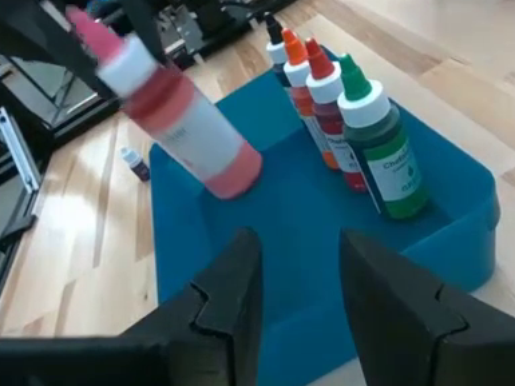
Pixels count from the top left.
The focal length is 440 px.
**Question:** 1.4 cm: is the green-capped bottle seen at 375,135 wider than that? Return a boolean.
**Answer:** True

**Question:** depth from camera for the green-capped bottle seen at 375,135
Give it in centimetres. Tell me briefly.
**Answer:** Roughly 24.7 cm from the viewpoint.

**Question:** What's the depth of the white cap seen at 363,112 in this frame, in centimetres? Tell me briefly.
**Answer:** Depth: 24.2 cm.

